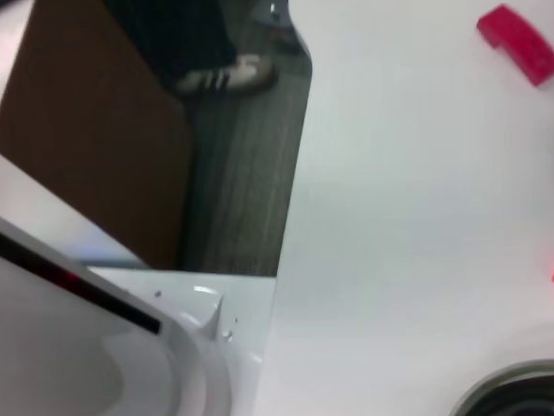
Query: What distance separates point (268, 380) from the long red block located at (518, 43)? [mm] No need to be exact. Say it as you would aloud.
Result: two hundred five millimetres
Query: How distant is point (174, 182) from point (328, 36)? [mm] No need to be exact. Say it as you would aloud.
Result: eight hundred forty-six millimetres
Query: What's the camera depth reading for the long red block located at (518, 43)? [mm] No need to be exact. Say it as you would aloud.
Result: two hundred eighty-nine millimetres
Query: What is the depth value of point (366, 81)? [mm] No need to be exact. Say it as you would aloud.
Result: three hundred twenty-three millimetres
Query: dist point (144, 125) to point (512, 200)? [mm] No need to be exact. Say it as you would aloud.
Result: eight hundred eighty-eight millimetres
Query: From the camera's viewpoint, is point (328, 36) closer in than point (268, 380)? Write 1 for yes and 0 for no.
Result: 0
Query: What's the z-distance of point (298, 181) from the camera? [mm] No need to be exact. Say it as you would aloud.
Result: three hundred five millimetres
